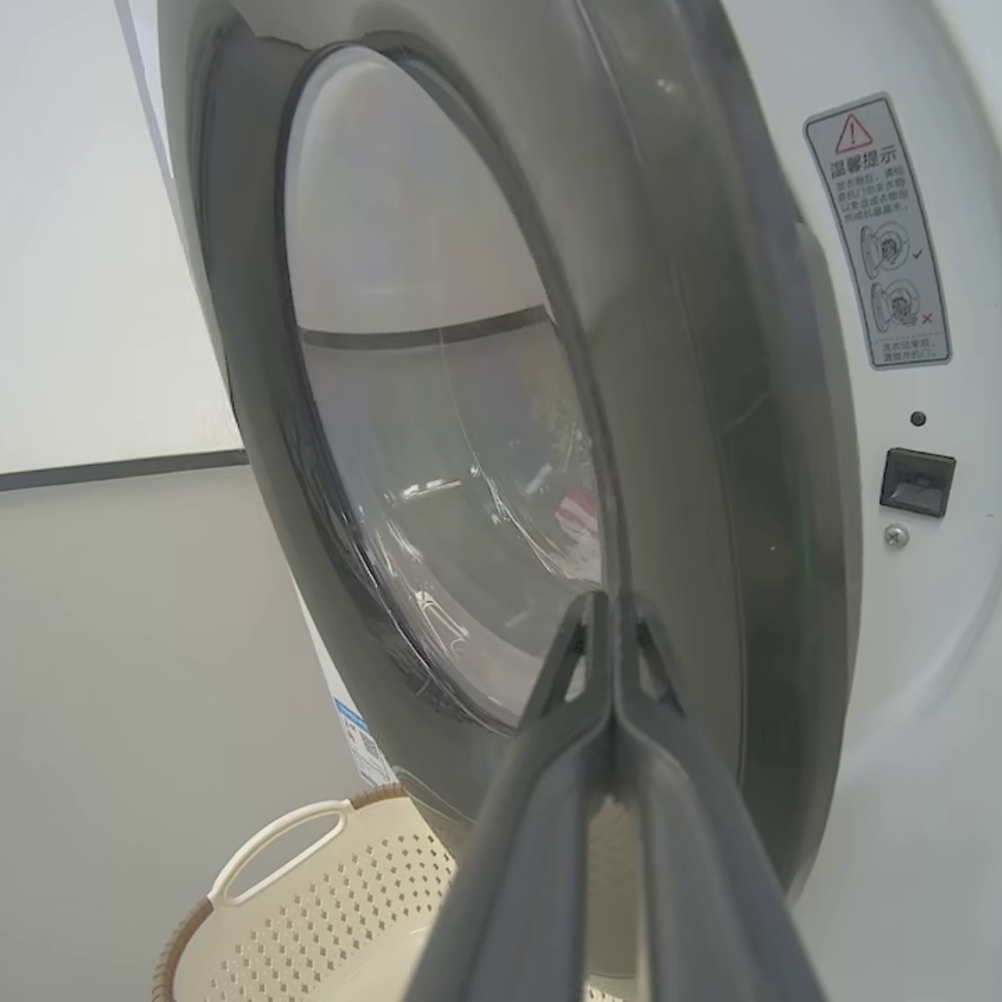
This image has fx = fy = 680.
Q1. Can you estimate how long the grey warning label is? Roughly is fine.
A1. ~3 inches.

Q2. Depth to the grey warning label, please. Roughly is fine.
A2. ~7 inches.

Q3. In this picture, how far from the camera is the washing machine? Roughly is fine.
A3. ~8 inches.

